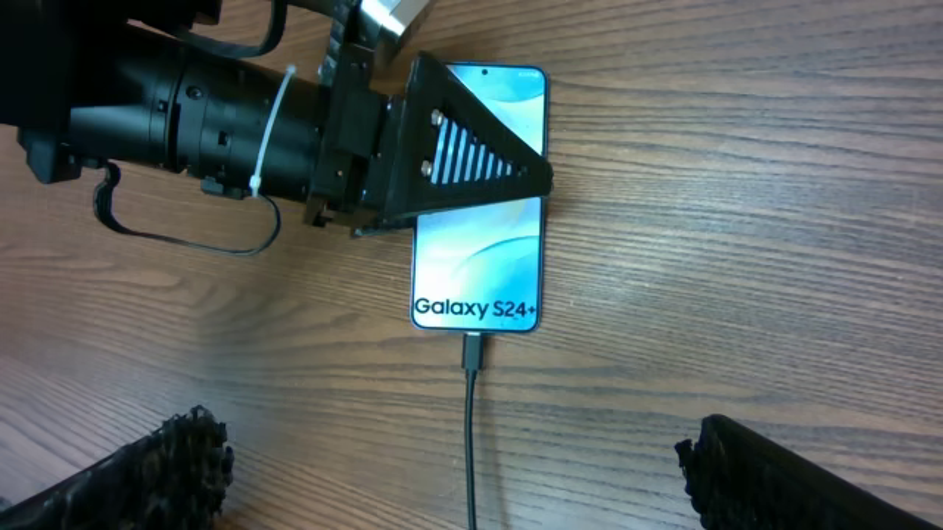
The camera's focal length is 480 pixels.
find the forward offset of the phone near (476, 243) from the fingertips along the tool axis roughly 0.202 m
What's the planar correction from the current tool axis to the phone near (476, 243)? 0.005 m to the right; 0.041 m down
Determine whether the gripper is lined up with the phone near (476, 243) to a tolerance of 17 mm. no
